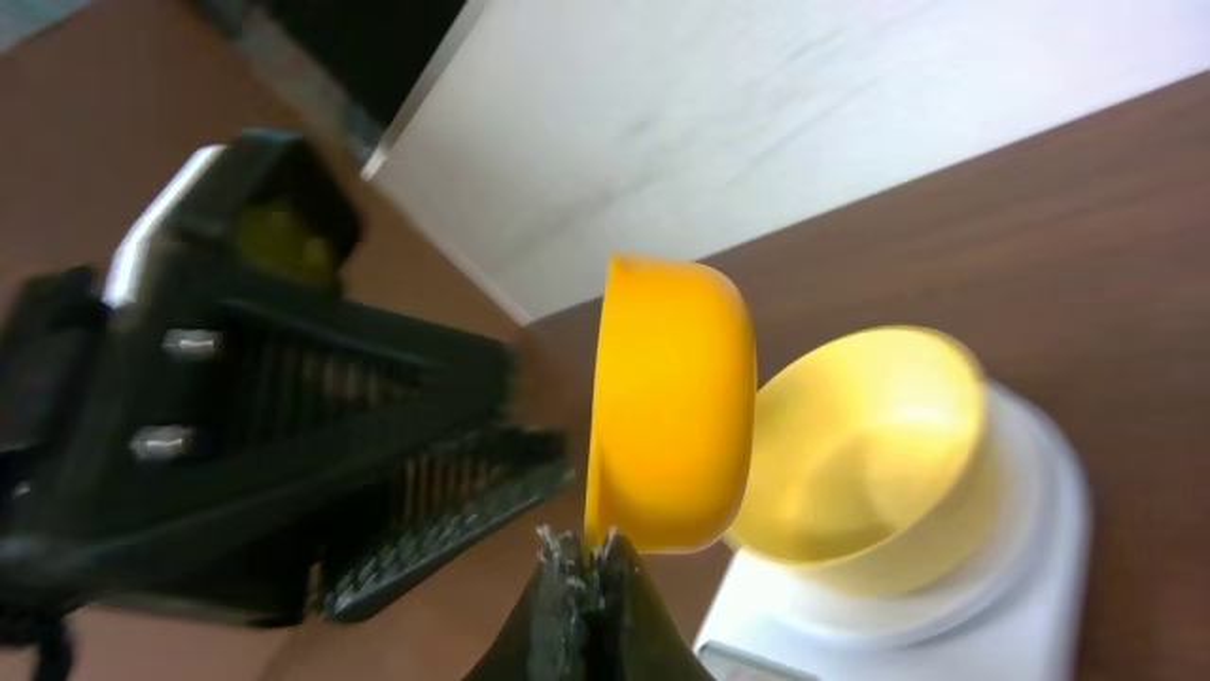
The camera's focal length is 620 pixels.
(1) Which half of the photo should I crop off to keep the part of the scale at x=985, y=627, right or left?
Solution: Left
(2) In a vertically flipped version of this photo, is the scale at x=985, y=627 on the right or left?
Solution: Right
